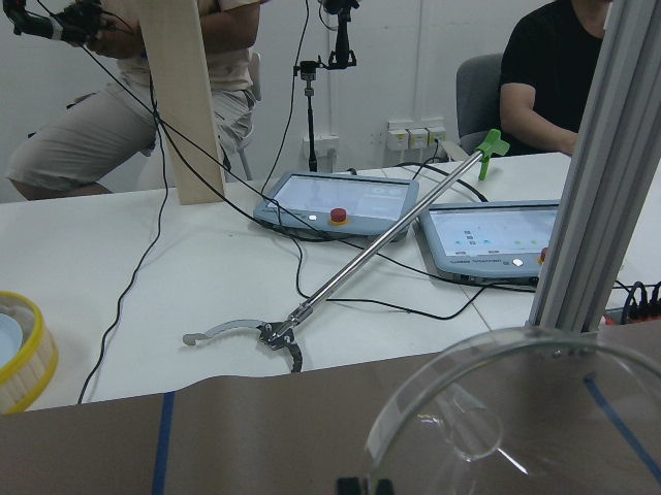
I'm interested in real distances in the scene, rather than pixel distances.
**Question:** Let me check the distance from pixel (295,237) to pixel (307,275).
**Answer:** 12 cm

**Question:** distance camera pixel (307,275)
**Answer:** 79 cm

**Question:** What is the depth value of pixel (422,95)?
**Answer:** 230 cm

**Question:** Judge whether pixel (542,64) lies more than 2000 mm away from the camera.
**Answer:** no

